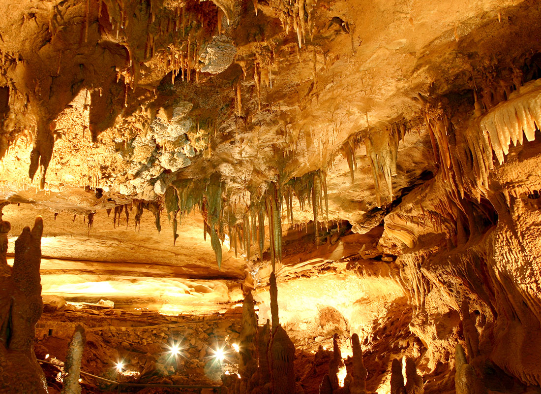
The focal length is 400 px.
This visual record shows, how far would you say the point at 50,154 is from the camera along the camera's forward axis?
547 centimetres

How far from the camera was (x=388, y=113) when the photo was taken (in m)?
7.18

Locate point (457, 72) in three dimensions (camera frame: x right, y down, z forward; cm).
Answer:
(296, -197, 634)

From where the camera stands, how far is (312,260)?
1166 centimetres

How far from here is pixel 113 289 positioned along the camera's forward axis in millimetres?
14914

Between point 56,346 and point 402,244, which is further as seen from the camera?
point 56,346

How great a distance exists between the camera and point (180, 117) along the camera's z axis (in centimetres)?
632

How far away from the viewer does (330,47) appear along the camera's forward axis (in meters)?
5.42

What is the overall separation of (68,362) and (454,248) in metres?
6.96

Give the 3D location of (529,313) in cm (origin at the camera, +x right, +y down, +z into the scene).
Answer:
(360, 162, 556)

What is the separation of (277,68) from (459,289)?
17.1 feet

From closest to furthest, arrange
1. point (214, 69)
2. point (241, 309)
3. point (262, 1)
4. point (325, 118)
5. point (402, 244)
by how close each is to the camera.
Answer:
point (262, 1), point (214, 69), point (325, 118), point (402, 244), point (241, 309)

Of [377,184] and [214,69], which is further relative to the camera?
[377,184]

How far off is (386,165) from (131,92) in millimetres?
4621

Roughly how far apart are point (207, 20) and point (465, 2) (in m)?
3.20

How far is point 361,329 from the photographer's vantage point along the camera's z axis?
11219 millimetres

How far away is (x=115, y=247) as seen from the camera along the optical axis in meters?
13.0

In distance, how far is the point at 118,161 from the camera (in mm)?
7023

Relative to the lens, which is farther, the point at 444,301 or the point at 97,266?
the point at 97,266

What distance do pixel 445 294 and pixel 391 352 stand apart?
2.56 meters

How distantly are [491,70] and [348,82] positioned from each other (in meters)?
2.23

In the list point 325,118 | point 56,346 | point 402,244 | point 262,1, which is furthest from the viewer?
point 56,346

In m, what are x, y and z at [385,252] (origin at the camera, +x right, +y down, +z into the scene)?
(3.04, 1.47, 10.54)
